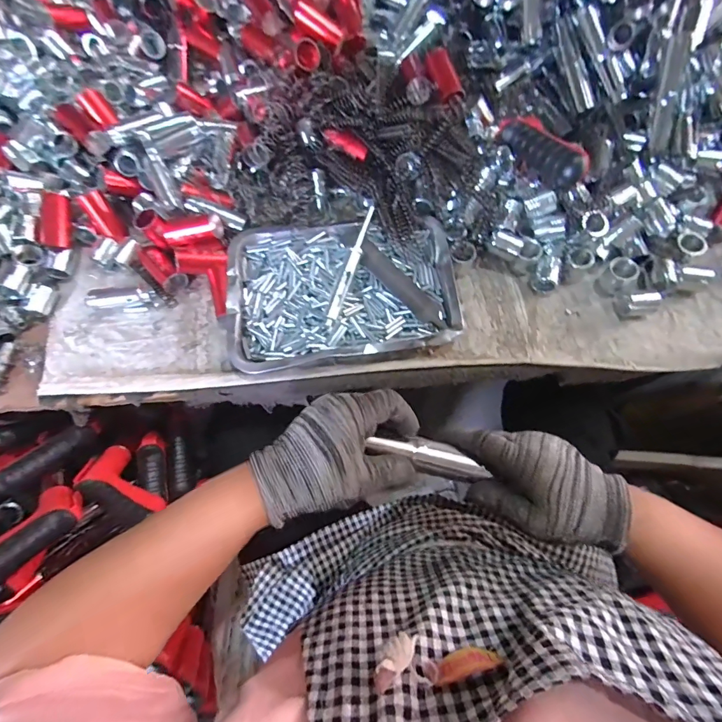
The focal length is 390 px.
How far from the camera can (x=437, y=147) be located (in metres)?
0.444

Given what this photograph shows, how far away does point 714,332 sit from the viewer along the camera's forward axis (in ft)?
1.445

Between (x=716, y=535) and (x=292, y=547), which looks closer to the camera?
(x=716, y=535)

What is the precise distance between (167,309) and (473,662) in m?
0.460

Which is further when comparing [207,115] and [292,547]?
[207,115]

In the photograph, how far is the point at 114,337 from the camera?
47.3 cm

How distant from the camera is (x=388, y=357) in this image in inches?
17.48

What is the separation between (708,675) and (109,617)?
1.130 feet

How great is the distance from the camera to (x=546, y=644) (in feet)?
0.648

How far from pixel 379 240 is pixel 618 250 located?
0.281 metres

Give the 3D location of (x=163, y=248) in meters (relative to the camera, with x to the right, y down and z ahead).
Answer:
(-0.245, -0.139, 0.486)

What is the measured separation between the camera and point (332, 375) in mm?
446

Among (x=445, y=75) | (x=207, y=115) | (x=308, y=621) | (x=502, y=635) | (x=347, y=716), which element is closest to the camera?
(x=347, y=716)

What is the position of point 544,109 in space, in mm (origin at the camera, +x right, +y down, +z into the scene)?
(255, -349, 546)

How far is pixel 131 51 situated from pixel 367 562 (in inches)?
29.86

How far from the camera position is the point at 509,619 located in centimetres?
25.2

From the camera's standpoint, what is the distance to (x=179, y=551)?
284mm

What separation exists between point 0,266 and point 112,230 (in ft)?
0.437

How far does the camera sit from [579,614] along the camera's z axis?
229 millimetres

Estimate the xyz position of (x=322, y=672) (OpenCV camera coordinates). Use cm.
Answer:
(-2.2, 17.7, 22.4)

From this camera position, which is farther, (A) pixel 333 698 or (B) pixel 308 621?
(B) pixel 308 621

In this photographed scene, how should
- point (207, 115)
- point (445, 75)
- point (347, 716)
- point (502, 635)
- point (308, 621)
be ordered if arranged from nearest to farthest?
point (347, 716) < point (502, 635) < point (308, 621) < point (445, 75) < point (207, 115)

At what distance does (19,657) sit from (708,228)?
73.0 cm
